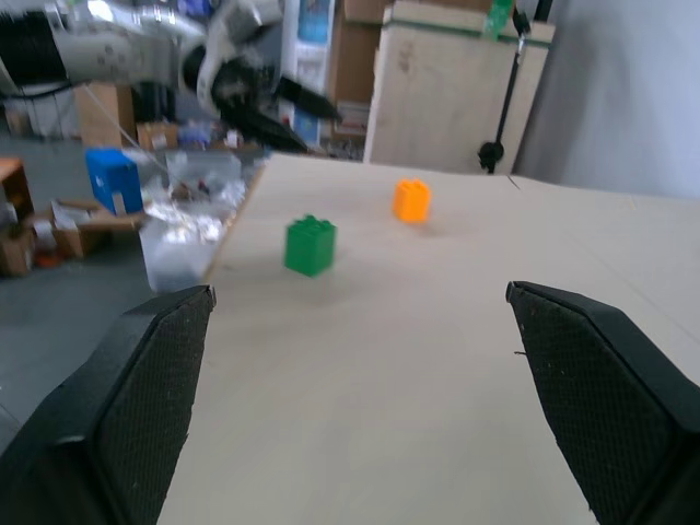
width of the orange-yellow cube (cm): 4.0
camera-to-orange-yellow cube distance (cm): 48.4
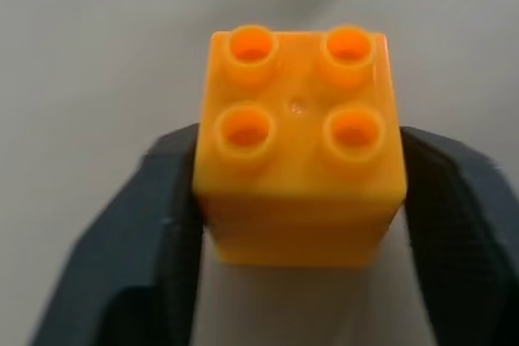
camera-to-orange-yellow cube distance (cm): 7.6
